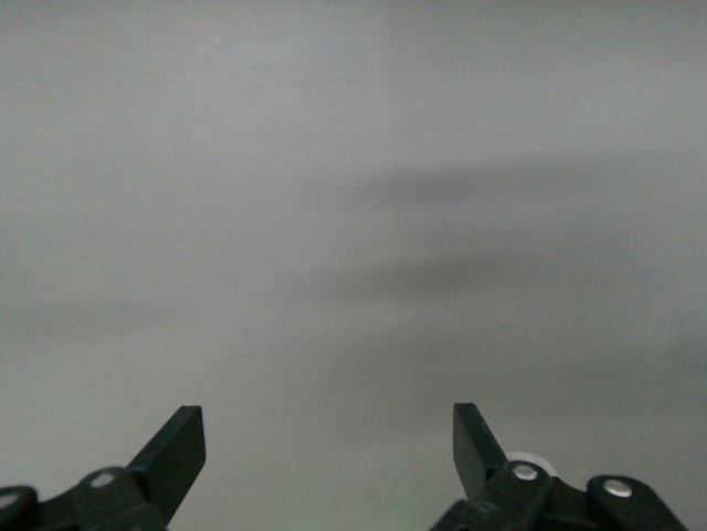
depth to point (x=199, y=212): 41.7 centimetres
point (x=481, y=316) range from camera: 46.3 centimetres
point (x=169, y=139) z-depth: 39.3 centimetres
